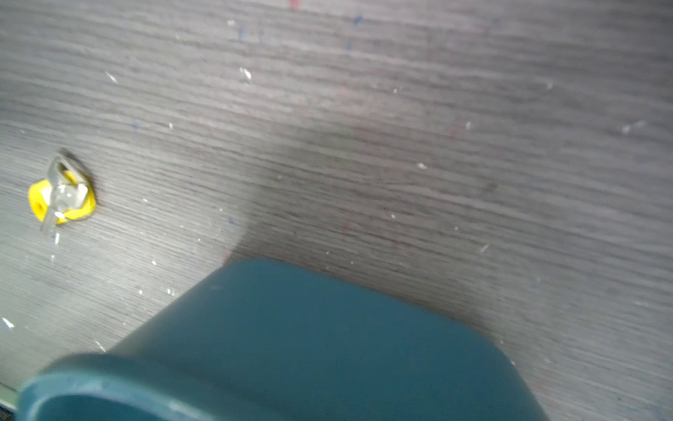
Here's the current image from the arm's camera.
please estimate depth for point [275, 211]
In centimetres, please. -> 10.1 cm
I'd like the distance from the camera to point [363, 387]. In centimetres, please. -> 6.0 cm
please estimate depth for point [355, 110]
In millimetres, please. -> 80 mm
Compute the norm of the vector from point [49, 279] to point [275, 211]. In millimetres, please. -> 189 mm
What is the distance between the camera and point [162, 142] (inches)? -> 4.1 in
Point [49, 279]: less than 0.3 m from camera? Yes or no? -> yes
